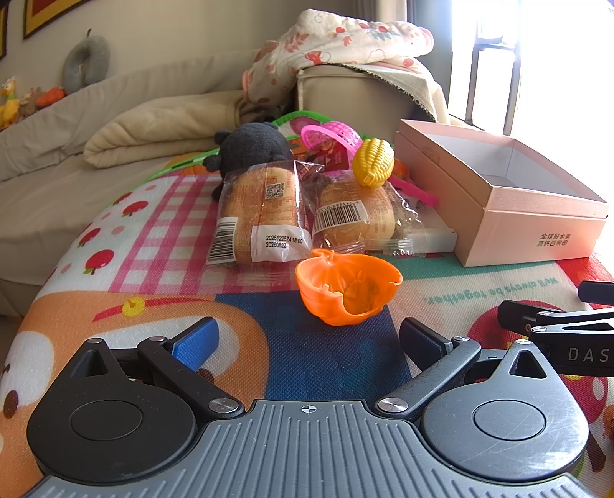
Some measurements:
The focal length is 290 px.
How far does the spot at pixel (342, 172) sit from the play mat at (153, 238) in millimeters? Roughly 170 millimetres.
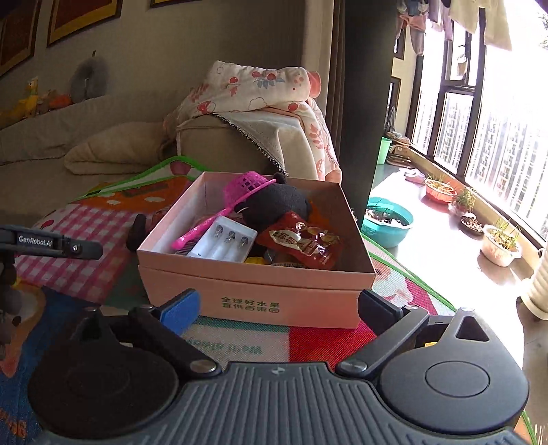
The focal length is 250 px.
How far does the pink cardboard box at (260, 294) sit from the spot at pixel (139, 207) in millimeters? Roughly 308 millimetres.
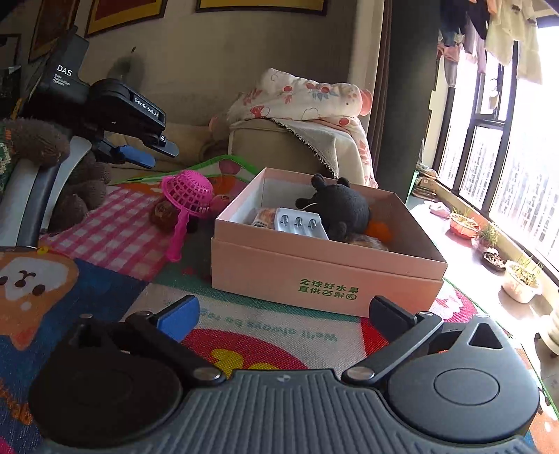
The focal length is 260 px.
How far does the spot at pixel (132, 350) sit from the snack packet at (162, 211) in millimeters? Roughly 275 millimetres.
